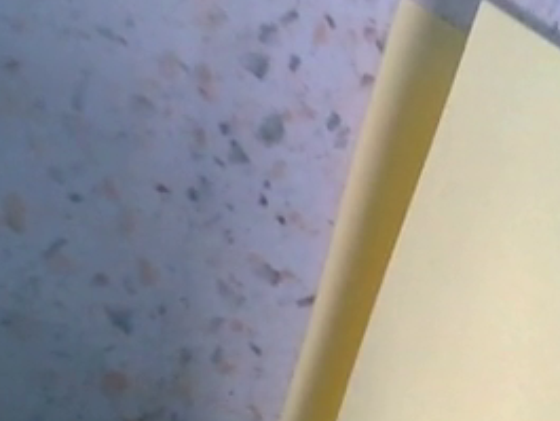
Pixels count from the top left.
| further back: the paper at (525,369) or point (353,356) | paper at (525,369) |
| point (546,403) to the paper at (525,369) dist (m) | 0.01 |
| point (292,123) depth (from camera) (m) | 0.09 |
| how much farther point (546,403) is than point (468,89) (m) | 0.03 |
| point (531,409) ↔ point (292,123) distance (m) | 0.07 |
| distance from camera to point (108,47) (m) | 0.07 |
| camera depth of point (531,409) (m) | 0.14 |
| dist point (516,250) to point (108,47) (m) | 0.07 |
